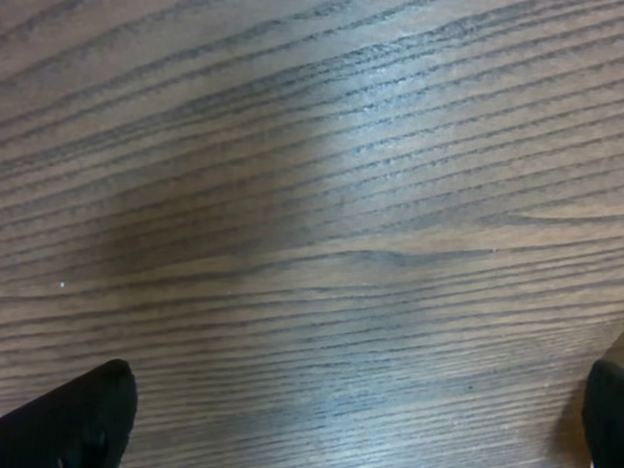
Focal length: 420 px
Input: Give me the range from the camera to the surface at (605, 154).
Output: 168 mm.
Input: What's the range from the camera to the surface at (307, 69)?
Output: 159 mm.
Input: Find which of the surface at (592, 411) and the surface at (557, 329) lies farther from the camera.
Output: The surface at (557, 329).
